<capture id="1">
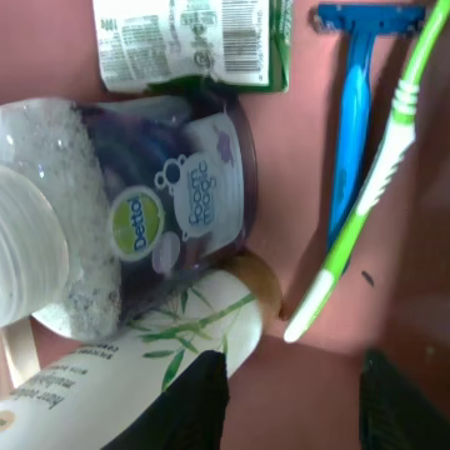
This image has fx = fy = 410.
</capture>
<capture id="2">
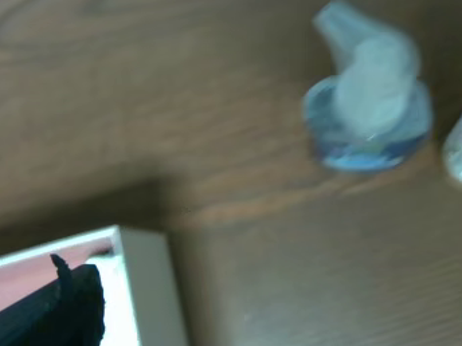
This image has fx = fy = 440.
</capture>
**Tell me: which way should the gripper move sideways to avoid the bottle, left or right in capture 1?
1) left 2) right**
2

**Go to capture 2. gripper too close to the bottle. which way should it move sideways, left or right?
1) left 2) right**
1

